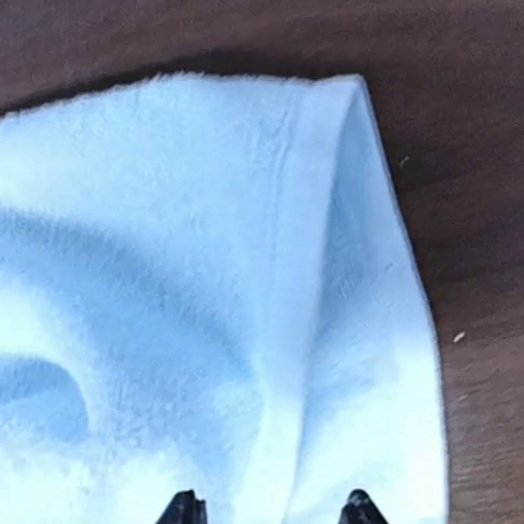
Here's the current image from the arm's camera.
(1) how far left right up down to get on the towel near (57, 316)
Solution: 0.064 m left and 0.006 m up
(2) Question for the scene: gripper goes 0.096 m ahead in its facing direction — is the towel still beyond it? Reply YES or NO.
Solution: NO
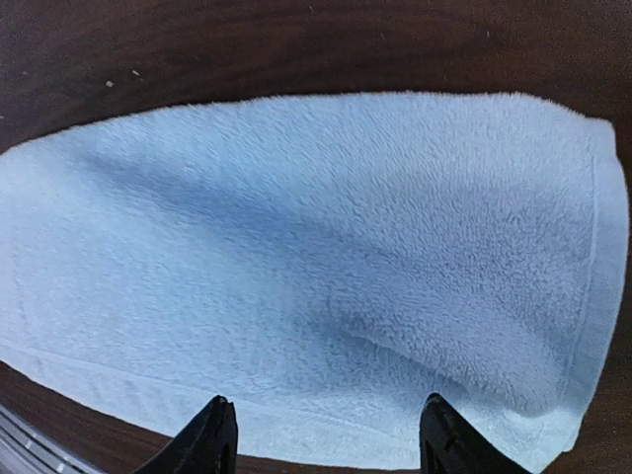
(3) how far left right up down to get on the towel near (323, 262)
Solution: 0.001 m left and 0.023 m up
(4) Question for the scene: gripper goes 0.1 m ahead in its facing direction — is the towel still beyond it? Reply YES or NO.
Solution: NO
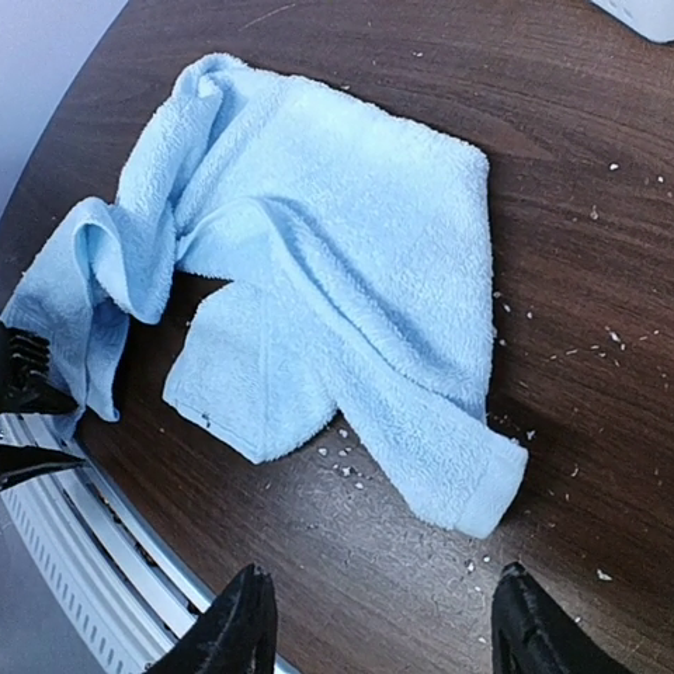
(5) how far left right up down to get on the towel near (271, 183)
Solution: 0.058 m left and 0.063 m up
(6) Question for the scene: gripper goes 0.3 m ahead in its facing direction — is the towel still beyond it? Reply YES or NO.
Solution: NO
